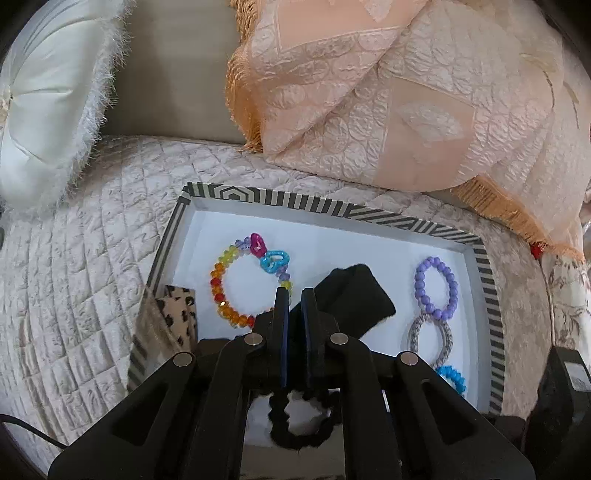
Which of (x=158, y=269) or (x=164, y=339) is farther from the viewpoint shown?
(x=158, y=269)

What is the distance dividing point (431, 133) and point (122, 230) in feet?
1.12

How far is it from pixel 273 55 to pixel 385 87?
0.384ft

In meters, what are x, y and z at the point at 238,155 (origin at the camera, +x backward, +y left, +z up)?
(-0.269, 0.068, 0.110)

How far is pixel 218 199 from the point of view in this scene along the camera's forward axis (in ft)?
0.64

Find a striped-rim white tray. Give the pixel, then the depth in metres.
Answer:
[296, 201], 0.192 metres

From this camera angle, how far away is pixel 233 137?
284 millimetres

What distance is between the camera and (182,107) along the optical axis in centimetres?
25.3

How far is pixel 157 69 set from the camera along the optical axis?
199 millimetres

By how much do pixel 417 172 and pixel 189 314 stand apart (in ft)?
0.88

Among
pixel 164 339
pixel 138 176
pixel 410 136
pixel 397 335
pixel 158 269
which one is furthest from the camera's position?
pixel 138 176

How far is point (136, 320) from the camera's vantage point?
11.6cm

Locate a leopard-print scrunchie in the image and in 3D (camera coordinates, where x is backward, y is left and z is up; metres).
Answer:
[177, 314], at (-0.129, 0.074, -0.047)

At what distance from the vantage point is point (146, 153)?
256 mm

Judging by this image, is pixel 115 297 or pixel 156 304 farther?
pixel 115 297

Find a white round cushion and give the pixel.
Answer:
(44,92)

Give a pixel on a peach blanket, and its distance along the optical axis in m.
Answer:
(369, 92), 0.191 m

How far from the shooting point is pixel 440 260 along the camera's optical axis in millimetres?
210

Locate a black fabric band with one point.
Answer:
(351, 299)

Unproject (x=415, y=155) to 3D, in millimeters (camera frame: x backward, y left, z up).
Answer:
(-214, -137, 96)

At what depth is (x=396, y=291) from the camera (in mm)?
193

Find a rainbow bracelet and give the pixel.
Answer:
(217, 286)

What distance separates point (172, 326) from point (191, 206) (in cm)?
11.1
